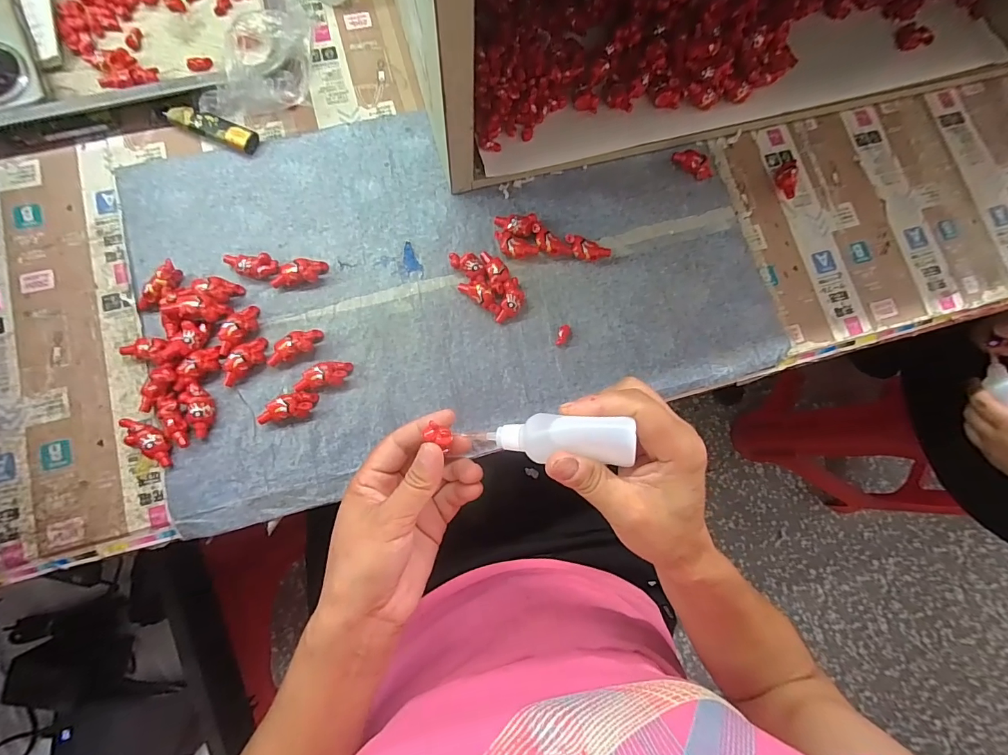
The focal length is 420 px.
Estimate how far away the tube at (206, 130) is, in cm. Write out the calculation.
Edge pixels: (166, 109), (258, 147)
Actual size ≈ 8.2 cm
Apparent size = sqrt((258 - 166)^2 + (147 - 109)^2) = 100 px
Depth = focal length * actual size / apparent size = 420 * 8.2 / 100 = 34.4 cm
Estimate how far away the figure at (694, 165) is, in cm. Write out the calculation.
Edge pixels: (674, 152), (712, 175)
Actual size ≈ 4.0 cm
Apparent size = sqrt((712 - 674)^2 + (175 - 152)^2) = 44 px
Depth = focal length * actual size / apparent size = 420 * 4.0 / 44 = 38.2 cm
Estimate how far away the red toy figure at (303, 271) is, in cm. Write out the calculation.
Edge pixels: (270, 281), (329, 269)
Actual size ≈ 4.8 cm
Apparent size = sqrt((329 - 270)^2 + (281 - 269)^2) = 60 px
Depth = focal length * actual size / apparent size = 420 * 4.8 / 60 = 33.6 cm
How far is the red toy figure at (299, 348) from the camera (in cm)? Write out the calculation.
Edge pixels: (267, 364), (322, 331)
Actual size ≈ 4.9 cm
Apparent size = sqrt((322 - 267)^2 + (364 - 331)^2) = 64 px
Depth = focal length * actual size / apparent size = 420 * 4.9 / 64 = 32.2 cm
